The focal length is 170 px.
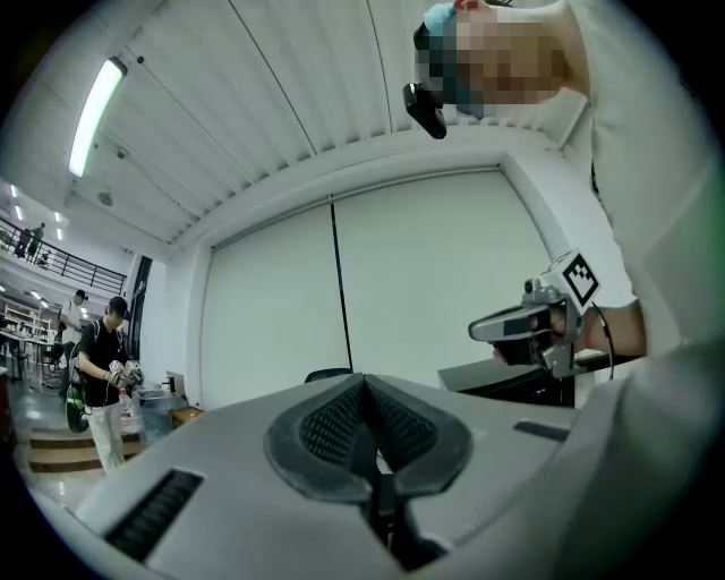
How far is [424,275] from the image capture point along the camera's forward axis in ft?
3.872

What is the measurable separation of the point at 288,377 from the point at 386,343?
0.820m

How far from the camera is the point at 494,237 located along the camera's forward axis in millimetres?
1125

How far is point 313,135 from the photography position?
1.189 m

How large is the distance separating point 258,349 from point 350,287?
0.980m

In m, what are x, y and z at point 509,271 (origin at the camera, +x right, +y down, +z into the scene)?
(1.096, -0.137, 1.039)

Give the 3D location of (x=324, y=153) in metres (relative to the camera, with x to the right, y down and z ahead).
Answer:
(-0.361, -1.320, 1.377)

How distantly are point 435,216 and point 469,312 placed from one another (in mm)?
799

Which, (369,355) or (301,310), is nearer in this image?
(369,355)

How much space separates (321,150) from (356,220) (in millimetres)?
814

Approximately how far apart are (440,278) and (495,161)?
1.437 m

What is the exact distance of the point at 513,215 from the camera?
1.128m

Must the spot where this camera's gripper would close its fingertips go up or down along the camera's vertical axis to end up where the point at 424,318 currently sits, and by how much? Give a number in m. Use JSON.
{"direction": "down", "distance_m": 0.144}

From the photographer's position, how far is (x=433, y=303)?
111.8 centimetres

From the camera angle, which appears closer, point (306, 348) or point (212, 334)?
point (306, 348)

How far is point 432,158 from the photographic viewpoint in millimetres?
1235

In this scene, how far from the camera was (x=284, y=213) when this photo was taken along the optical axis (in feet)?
5.358

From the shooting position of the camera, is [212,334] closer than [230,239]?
Yes

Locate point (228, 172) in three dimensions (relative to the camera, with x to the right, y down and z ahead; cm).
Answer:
(-136.4, -119.8, 127.5)

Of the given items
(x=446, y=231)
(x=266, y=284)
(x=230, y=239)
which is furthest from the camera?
(x=230, y=239)

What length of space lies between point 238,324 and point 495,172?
9.805ft

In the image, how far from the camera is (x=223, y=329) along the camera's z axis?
1472 mm

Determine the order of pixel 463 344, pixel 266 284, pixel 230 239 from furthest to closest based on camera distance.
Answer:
1. pixel 230 239
2. pixel 266 284
3. pixel 463 344

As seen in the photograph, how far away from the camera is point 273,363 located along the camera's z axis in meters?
1.257

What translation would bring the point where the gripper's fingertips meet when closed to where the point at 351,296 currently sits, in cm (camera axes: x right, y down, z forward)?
(-8.4, -0.5, 115.2)

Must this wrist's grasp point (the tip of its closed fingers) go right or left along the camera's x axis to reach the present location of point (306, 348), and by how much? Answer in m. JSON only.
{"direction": "left", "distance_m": 0.431}

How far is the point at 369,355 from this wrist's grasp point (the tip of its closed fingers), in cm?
108.8
